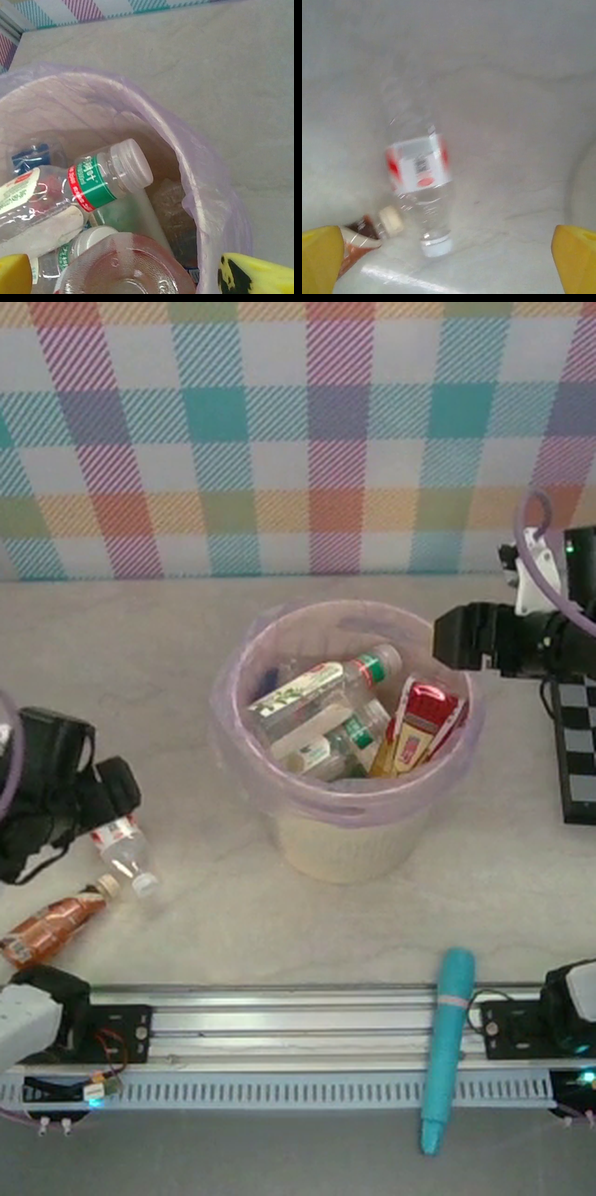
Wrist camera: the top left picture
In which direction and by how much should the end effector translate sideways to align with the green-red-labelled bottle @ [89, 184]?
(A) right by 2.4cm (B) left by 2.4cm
B
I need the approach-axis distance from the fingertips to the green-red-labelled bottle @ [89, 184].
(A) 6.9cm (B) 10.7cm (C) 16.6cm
B
